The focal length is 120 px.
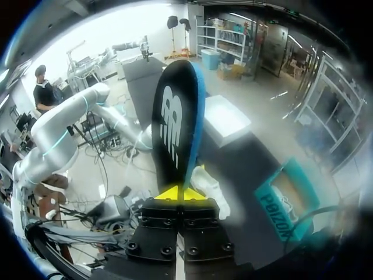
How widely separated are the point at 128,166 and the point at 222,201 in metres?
1.380

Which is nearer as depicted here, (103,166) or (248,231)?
(248,231)

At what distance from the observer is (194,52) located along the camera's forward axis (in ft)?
14.032

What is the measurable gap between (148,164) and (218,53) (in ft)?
12.146

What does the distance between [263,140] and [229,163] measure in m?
1.528

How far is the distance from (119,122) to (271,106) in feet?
10.103

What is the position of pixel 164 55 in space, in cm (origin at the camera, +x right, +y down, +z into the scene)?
(-70.4, -336.2, 395.9)

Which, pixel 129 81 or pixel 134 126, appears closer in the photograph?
pixel 134 126

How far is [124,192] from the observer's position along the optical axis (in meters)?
1.293

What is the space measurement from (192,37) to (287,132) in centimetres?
471.8

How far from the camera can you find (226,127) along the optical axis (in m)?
0.711

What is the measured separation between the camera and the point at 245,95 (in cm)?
249.8

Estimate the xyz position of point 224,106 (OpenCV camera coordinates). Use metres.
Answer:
(0.303, -0.259, 0.839)

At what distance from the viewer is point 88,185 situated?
4.382 feet

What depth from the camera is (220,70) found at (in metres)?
2.820

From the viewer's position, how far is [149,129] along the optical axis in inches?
24.13

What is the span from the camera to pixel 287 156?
4.977ft

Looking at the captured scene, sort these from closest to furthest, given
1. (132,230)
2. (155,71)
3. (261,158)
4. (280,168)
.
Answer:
(280,168) < (261,158) < (132,230) < (155,71)

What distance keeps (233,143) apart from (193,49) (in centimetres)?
515.9

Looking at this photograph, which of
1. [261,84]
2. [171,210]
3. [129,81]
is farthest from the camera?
[261,84]

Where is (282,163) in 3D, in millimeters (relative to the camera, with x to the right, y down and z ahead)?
(1590, 345, 1461)

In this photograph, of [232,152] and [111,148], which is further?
[111,148]

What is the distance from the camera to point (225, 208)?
0.470m
